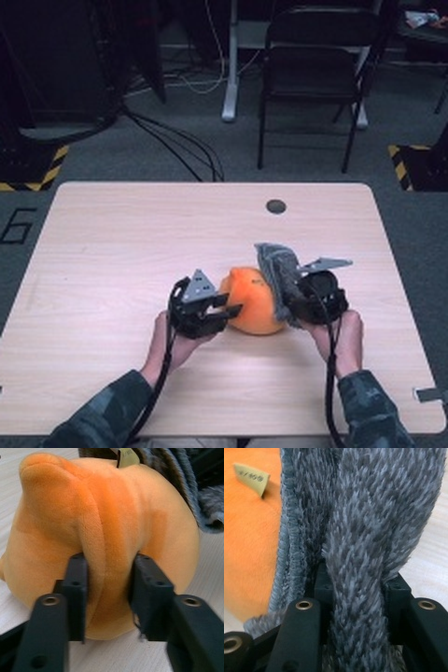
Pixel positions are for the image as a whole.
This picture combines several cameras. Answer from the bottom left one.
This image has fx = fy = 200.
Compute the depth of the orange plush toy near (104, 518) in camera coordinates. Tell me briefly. 8.9 cm from the camera.
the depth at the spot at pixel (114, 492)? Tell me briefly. Approximately 9.2 cm.
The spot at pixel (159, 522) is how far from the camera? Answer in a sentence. The spot at pixel (159, 522) sits about 10.4 cm away.
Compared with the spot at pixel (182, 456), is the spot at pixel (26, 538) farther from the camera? No
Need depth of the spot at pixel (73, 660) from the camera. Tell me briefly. About 14.5 cm from the camera.
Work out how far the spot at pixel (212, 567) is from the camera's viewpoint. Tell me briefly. Roughly 22.8 cm.
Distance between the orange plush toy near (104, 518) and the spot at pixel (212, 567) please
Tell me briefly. Roughly 17.9 cm in a straight line.
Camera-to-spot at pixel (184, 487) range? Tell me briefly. 13.9 cm.
